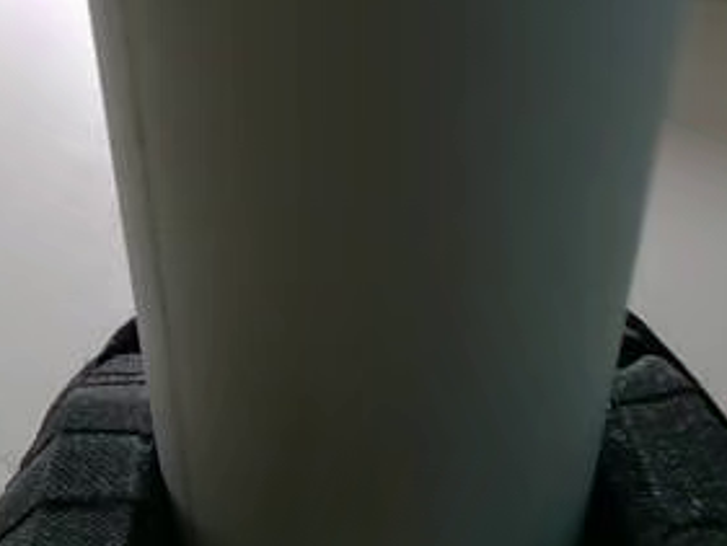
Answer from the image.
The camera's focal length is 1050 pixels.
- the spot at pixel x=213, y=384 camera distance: 6.3 centimeters
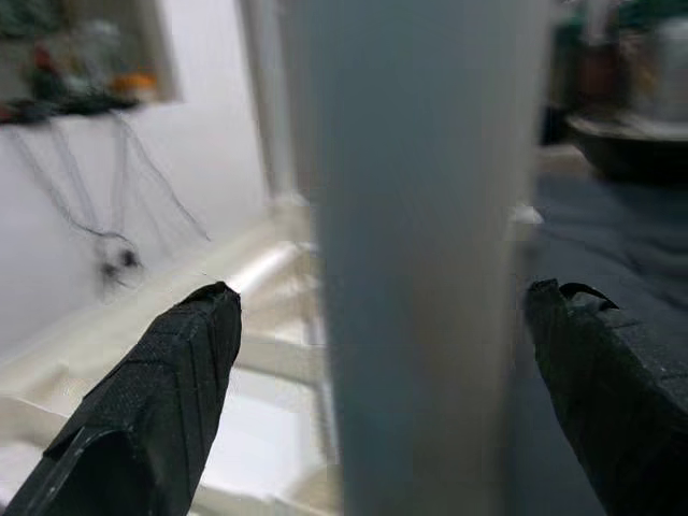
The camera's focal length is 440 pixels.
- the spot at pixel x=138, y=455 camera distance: 6.2 centimeters
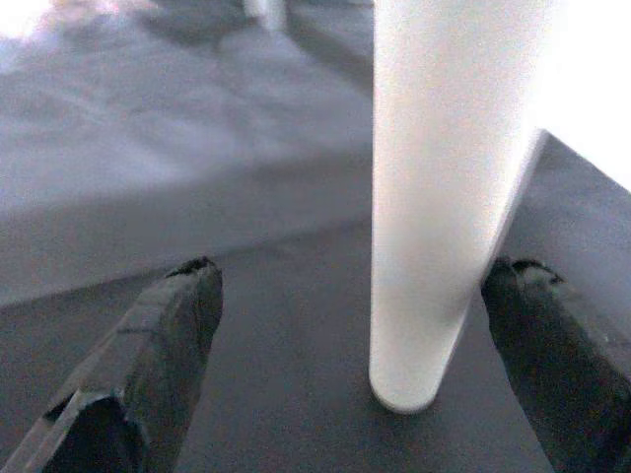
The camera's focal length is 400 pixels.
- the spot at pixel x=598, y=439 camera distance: 6.2 centimeters
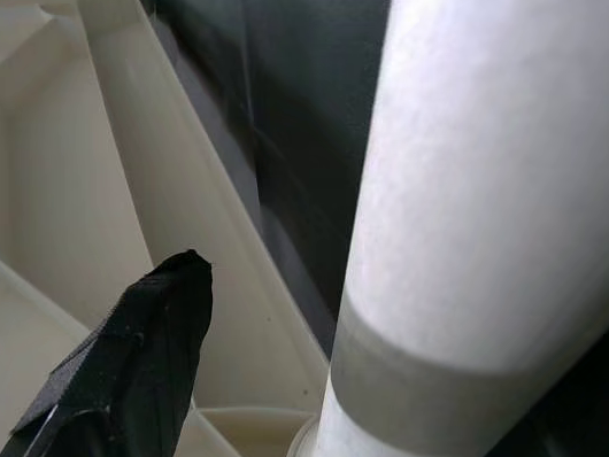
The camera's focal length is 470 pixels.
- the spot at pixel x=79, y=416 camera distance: 6.1 centimeters
